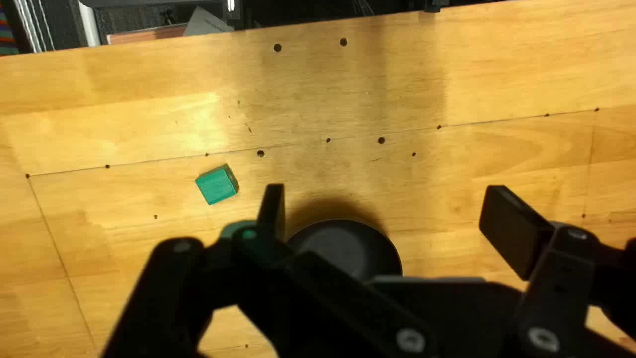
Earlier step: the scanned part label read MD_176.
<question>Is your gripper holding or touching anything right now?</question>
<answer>No, there's nothing between the gripper's open fingers.</answer>
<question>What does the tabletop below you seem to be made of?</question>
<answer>Light-coloured wood</answer>
<question>Along the viewing direction, how far away is point <131, 159>?</question>
<answer>It's roughly 479 mm from the lens.</answer>
<question>What's the z-distance of the table at pixel <497, 64> from the camera?</question>
<answer>467 mm.</answer>
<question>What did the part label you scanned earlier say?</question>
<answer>MD_176</answer>
<question>Less than 1000 mm from the camera: is that where point <77, 252> is?</question>
<answer>Yes</answer>
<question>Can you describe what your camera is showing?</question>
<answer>I'm looking down at a wooden surface with small dark holes and thin lines, with a small green block on the left, a round black object near the bottom and black gripper fingers in front.</answer>
